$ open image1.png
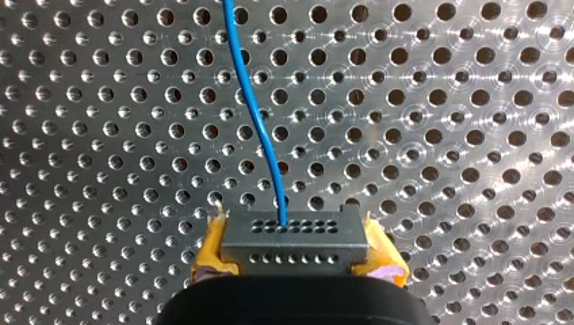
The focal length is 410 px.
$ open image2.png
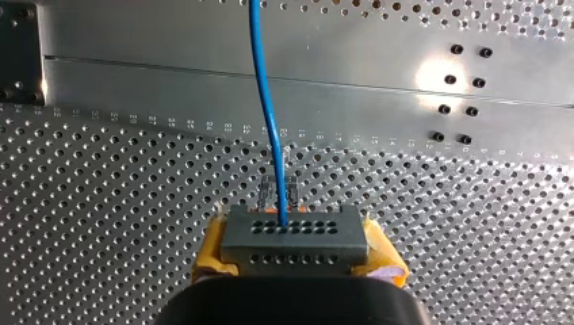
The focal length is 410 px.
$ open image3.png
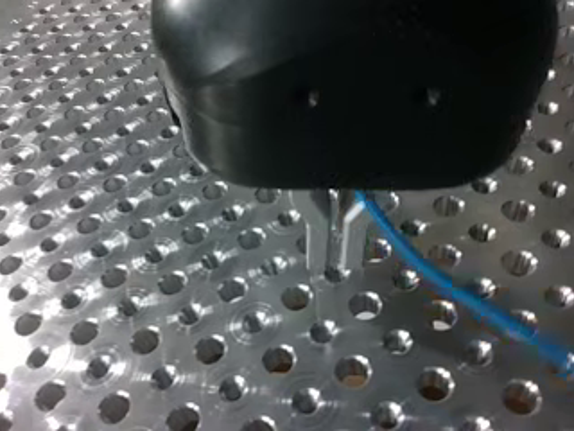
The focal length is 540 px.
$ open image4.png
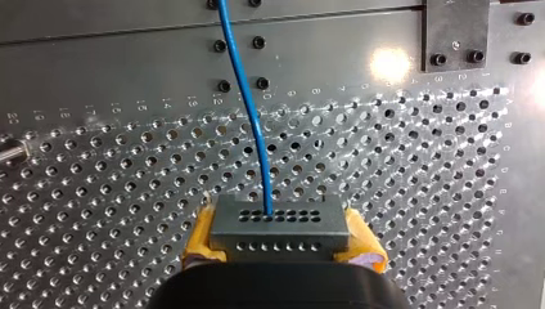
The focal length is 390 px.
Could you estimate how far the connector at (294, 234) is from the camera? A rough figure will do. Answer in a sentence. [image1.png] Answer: The connector at (294, 234) lies at roughly 12 cm from the camera.
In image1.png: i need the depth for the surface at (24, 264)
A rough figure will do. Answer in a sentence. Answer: Looking through the camera, the surface at (24, 264) is about 28 cm away.
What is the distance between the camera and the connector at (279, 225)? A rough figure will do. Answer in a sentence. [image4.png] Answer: The estimated depth of the connector at (279, 225) from the camera is 12 cm.
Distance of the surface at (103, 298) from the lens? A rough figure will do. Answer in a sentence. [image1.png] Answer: The z-distance from the camera to the surface at (103, 298) is 28 cm.
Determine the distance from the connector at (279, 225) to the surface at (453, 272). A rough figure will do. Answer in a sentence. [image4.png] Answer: The distance separating the connector at (279, 225) and the surface at (453, 272) is roughly 31 cm.
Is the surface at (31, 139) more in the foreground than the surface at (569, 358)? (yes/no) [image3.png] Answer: No.
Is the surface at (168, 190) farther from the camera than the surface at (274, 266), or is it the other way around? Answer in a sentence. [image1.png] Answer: Ranking the surface at (168, 190) and the surface at (274, 266) by depth, the farther comes out as the surface at (168, 190).
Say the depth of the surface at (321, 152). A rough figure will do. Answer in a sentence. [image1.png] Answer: The z-distance from the camera to the surface at (321, 152) is 22 cm.
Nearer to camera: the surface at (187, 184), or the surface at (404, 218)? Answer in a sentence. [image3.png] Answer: Between the surface at (187, 184) and the surface at (404, 218), the one that comes first in depth is the surface at (404, 218).
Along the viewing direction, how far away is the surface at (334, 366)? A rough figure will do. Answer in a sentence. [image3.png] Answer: The photo places the surface at (334, 366) at a depth of 14 cm.
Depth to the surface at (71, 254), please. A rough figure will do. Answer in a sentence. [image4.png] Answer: The surface at (71, 254) is at a depth of 34 cm.
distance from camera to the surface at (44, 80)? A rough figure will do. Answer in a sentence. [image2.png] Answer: The scene depth at the surface at (44, 80) is 42 cm.
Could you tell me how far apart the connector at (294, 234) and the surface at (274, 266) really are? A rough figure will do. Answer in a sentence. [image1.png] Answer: The distance from the connector at (294, 234) to the surface at (274, 266) is 1 cm.
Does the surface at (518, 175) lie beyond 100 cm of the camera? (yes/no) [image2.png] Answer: No.
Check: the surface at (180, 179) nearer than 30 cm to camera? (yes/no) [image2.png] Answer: No.
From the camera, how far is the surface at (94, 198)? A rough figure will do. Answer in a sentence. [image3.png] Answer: The surface at (94, 198) is at a depth of 20 cm.
